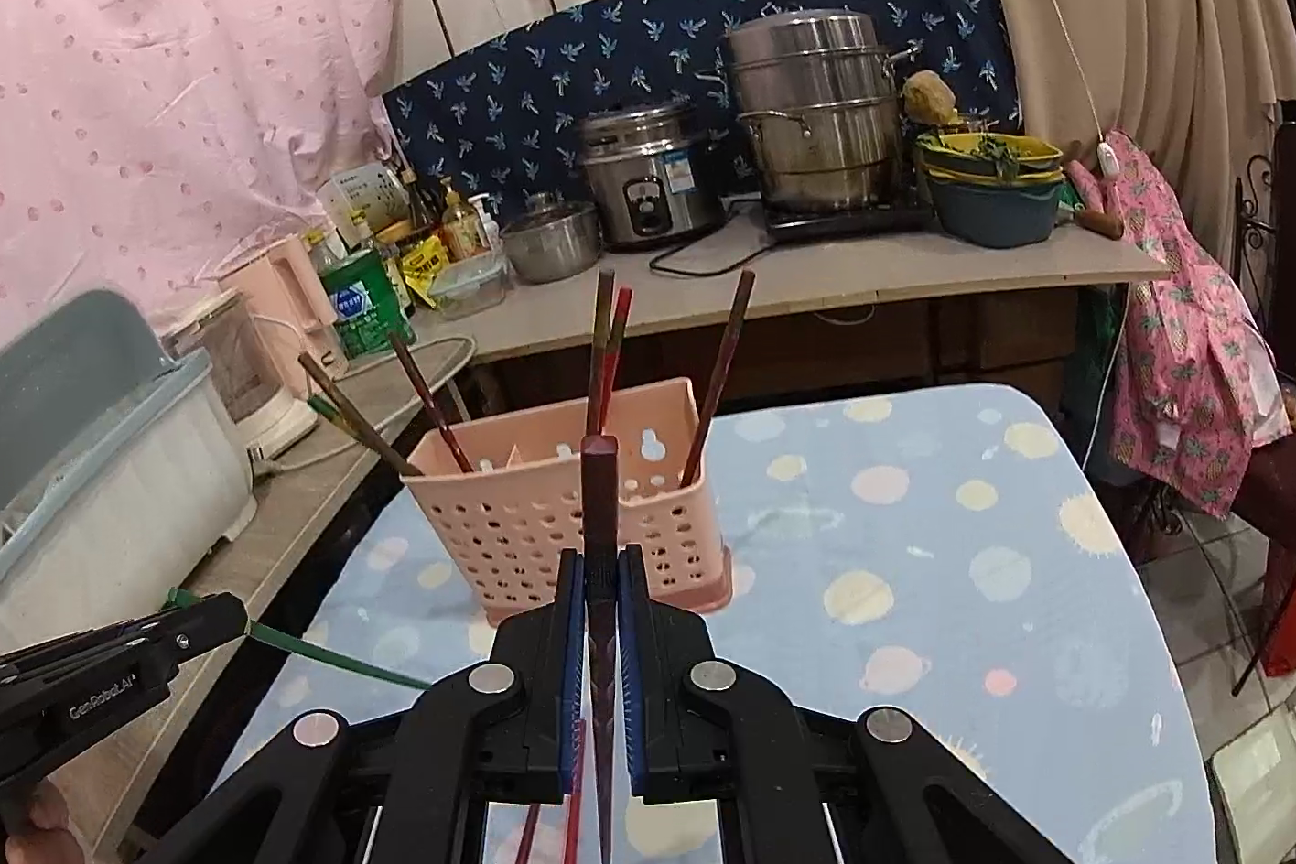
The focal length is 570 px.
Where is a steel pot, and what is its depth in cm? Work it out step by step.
Location: (551, 243)
Opposite edges: (502, 245), (599, 228)
Apparent size = √((599 - 502)² + (245 - 228)²) = 98 px
Physical size ≈ 17.9 cm
Depth = focal length × physical size / apparent size = 570 × 17.9 / 98 = 104.1 cm
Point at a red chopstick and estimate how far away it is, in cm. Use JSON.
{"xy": [531, 822], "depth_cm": 26.5}
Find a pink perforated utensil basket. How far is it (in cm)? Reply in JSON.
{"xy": [505, 521], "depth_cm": 34.2}
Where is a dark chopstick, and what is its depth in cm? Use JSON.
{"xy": [744, 285], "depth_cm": 31.2}
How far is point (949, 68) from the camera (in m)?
0.800
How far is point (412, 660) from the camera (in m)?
0.400
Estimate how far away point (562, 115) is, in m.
1.135
